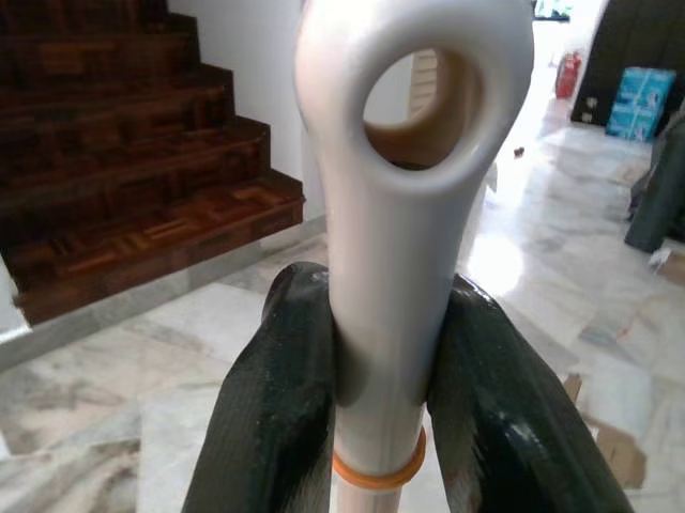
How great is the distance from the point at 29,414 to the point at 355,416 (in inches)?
43.98

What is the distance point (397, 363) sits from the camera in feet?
0.244

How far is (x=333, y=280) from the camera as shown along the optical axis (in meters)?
0.072

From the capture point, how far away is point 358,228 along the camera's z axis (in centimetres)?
6.2

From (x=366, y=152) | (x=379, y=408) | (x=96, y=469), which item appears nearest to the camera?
(x=366, y=152)

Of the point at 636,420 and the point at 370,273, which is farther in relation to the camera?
the point at 636,420

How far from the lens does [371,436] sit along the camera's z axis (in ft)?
0.290

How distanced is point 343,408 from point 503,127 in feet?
0.192

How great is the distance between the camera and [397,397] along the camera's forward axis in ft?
0.264

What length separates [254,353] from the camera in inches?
2.66

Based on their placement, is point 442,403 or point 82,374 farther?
point 82,374

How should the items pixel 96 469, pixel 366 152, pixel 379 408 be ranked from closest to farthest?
pixel 366 152, pixel 379 408, pixel 96 469

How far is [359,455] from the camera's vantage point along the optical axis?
94 millimetres

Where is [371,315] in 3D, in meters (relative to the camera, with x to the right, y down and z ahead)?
(0.004, 0.010, 0.069)

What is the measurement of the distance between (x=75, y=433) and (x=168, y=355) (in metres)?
0.250

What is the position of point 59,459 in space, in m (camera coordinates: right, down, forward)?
(-0.558, 0.396, 0.843)

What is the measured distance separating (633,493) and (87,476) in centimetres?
102.9

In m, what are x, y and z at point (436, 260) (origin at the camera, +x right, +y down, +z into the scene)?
(0.013, 0.001, 0.065)

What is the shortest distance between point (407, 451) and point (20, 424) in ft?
3.614

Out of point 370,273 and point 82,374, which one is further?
point 82,374

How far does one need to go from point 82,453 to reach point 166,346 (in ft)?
0.991

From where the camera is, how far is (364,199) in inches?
2.35

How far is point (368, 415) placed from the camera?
0.084 metres
